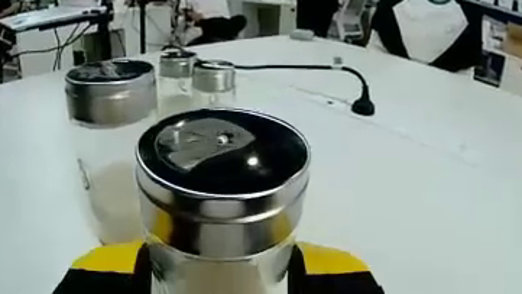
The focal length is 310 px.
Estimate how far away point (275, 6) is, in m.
3.640
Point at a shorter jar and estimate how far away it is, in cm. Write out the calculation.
Location: (214, 76)
Edges: (193, 84), (234, 84)
Apparent span = 234 - 193 = 41 px
Physical span: about 4.1 cm
Depth = focal length * physical span / apparent span = 310 * 4.1 / 41 = 31.0 cm
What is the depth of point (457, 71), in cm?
81.7
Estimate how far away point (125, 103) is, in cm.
15.1
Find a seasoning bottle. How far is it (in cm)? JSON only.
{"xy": [220, 173], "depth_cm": 7.9}
